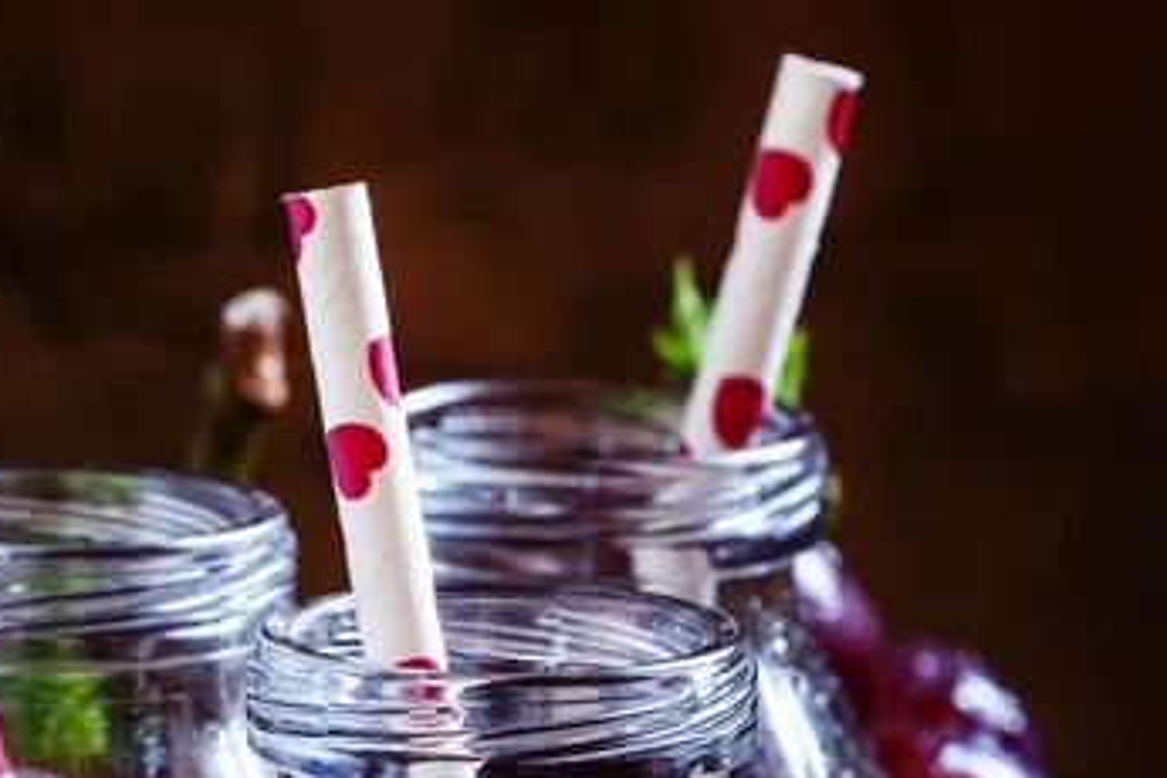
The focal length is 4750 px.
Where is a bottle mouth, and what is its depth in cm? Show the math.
Pixel: (509, 691)
Edge pixels: (252, 698), (752, 691)
Apparent span = sqrt((752 - 252)**2 + (698 - 691)**2) = 500 px
Real span ~ 4.0 cm
Depth = focal length * real span / apparent span = 4750 * 4.0 / 500 = 38.0 cm
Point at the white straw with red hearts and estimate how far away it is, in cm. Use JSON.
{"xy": [400, 624], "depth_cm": 37.9}
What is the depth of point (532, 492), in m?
0.439
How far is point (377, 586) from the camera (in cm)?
38.0
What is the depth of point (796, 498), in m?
0.438
